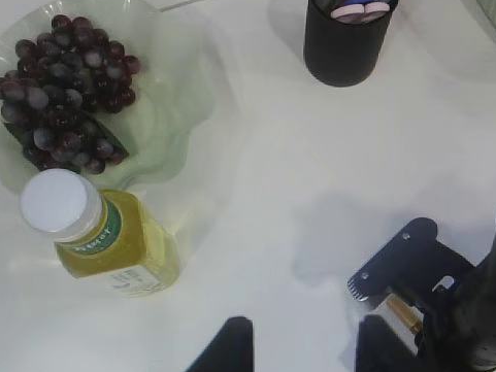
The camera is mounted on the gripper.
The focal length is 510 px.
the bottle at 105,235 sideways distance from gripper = 12.5cm left.
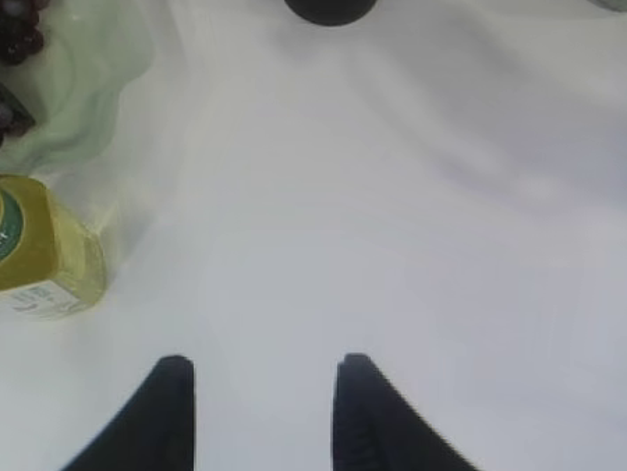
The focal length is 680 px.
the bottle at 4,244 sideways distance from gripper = 11.8cm left.
